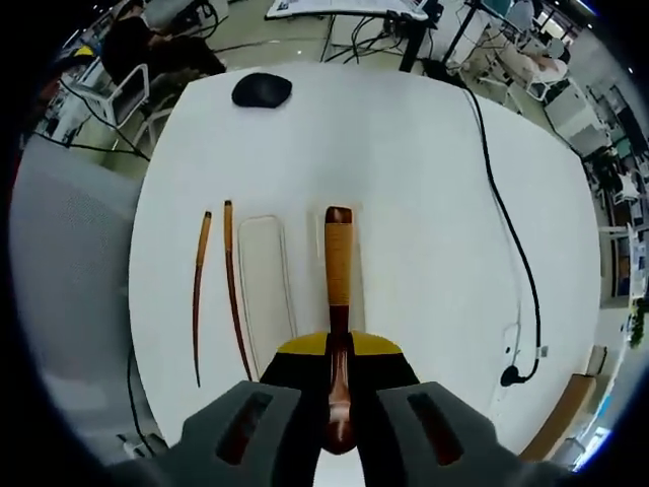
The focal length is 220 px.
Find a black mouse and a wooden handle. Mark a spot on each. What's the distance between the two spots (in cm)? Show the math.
Black mouse: at (260, 90), depth ≈ 24.8 cm
Wooden handle: at (339, 227), depth ≈ 12.3 cm
Gap across the image ≈ 23.9 cm
Depth gap = 24.8 − 12.3 = 12.5 cm
Straight-line distance = √(gap across the image² + depth gap²) = √(23.9² + 12.5²) = 27.0 cm
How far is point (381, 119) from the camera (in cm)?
27.0
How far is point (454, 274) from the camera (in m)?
0.232
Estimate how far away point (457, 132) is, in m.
0.276
